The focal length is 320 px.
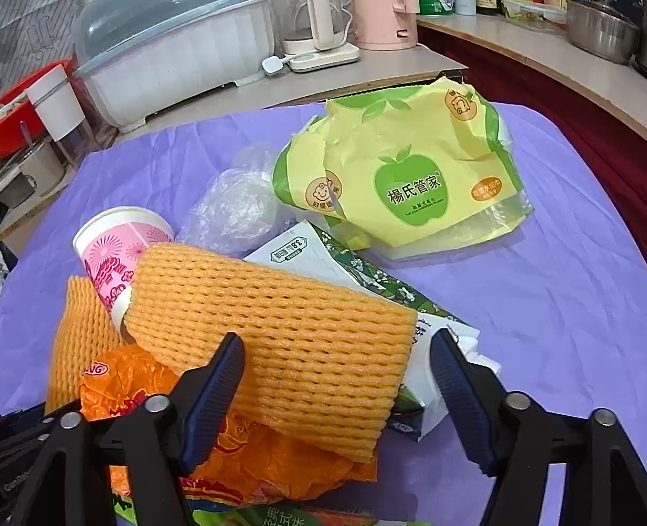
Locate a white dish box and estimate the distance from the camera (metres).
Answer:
[174,44], 0.427 metres

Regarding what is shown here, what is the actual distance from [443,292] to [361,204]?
73 millimetres

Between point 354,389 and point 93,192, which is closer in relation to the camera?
point 354,389

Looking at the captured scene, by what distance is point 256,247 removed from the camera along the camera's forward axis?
0.711 ft

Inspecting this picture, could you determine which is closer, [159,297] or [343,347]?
[343,347]

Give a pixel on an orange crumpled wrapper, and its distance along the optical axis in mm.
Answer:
(258,465), 104 mm

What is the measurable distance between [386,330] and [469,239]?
0.336ft

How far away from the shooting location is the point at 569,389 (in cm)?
13.3

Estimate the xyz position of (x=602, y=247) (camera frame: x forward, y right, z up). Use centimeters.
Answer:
(18.4, 21.5, 1.1)

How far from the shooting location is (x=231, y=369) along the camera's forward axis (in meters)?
0.101

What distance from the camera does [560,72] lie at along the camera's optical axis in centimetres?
32.5

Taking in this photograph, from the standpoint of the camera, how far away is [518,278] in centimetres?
18.3

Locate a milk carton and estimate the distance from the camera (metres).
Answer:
(336, 260), 0.169 metres

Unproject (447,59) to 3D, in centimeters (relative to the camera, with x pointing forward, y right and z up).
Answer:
(52.1, 24.3, 40.4)

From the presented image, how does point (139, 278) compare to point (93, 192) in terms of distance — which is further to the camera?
point (93, 192)

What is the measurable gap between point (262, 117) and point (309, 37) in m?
0.328

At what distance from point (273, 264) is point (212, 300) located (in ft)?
0.139

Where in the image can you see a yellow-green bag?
(415,180)

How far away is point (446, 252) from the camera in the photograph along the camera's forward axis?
0.205 m

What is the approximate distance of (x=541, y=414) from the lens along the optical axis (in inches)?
2.33

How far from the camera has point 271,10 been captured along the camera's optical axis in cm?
46.9
